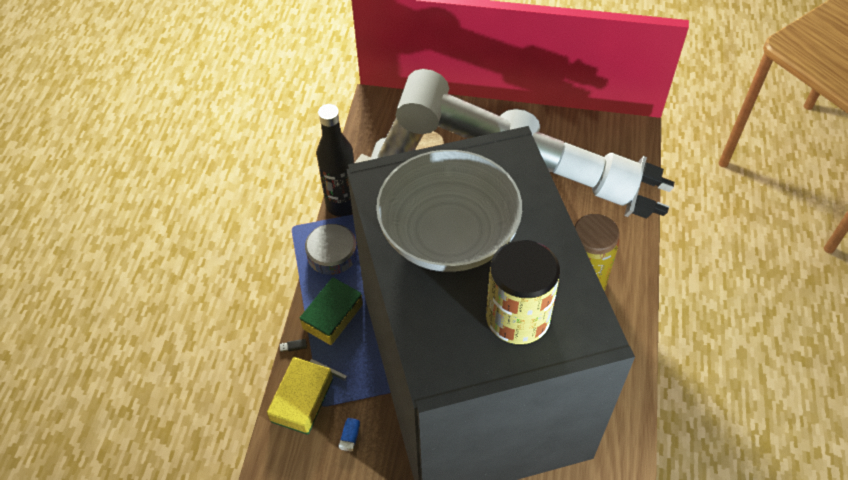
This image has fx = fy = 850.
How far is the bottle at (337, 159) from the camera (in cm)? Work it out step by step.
Actual size: about 5.6 cm
Edges: (318, 163), (353, 157)
Apparent size = sqrt((353 - 318)^2 + (163 - 157)^2) = 36 px
Depth = focal length * actual size / apparent size = 850 * 5.6 / 36 = 132.2 cm
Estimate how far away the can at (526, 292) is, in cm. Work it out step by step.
Actual size: about 7.1 cm
Edges: (488, 288), (554, 295)
Apparent size = sqrt((554 - 488)^2 + (295 - 288)^2) = 66 px
Depth = focal length * actual size / apparent size = 850 * 7.1 / 66 = 91.4 cm
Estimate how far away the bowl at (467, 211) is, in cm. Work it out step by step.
Actual size: about 17.5 cm
Edges: (377, 211), (521, 211)
Apparent size = 521 - 377 = 144 px
Depth = focal length * actual size / apparent size = 850 * 17.5 / 144 = 103.3 cm
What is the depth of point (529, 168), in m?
1.12
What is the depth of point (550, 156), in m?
1.28
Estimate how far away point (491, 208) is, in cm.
106.8
